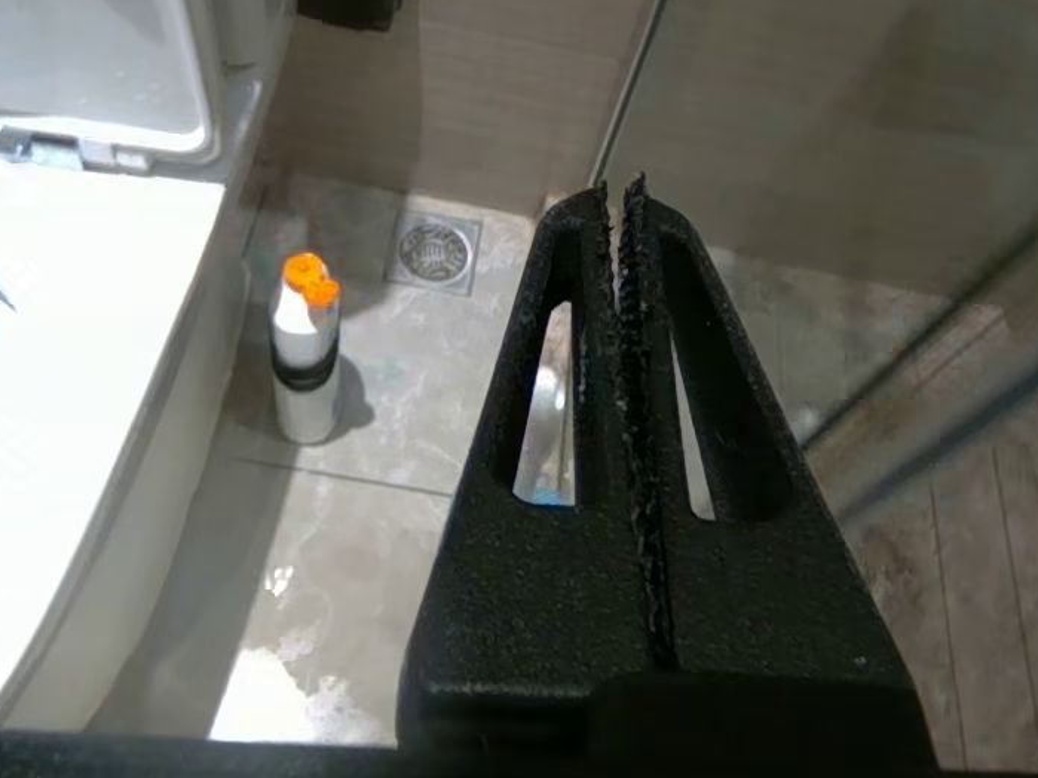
- Which way, closer to the camera or farther from it, must the floor drain be carried to arrive at the orange cap near 305,270?
= closer
- Does the floor drain measure over 20 cm across?
= no
- Say right or left: which way should the orange cap near 305,270 move to be centred horizontally in this photo?
= right
